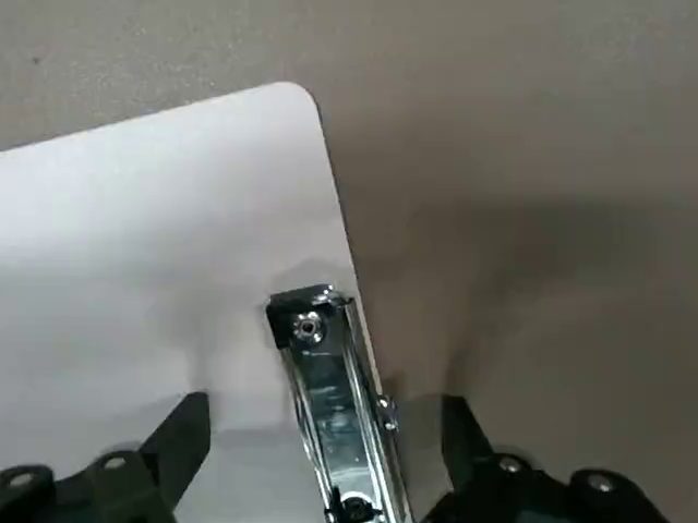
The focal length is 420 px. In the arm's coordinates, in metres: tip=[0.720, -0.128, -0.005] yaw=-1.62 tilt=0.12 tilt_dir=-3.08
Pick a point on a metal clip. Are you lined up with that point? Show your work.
Metal clip: pixel (328, 404)
Where the gripper would land: (328, 404)
Offset right in the image ≈ 0.002 m
Offset up in the image ≈ 0.010 m
Image right, in the arm's axes = (cos(yaw), sin(yaw)) = (cos(-1.62), sin(-1.62)) = (-0.049, -0.999)
Image up, in the arm's axes = (-sin(yaw), cos(yaw)) = (0.999, -0.049)
Move = offset right × image right + offset up × image up = 0.002 × (-0.049, -0.999) + 0.010 × (0.999, -0.049) = (0.010, -0.002) m
New position = tip + move = (0.720, -0.128) + (0.010, -0.002) = (0.730, -0.130) m
Length of the move = √(0.010² + (-0.002)²) = 0.010 m
Lined up (within 0.02 m)? 0.010 < 0.02, so yes
